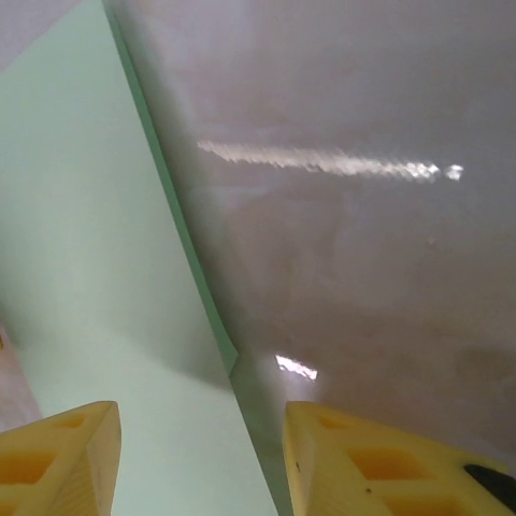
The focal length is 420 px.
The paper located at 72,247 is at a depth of 13.3 cm.
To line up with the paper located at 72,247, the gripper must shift left.
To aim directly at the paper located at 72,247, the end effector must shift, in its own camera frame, up.
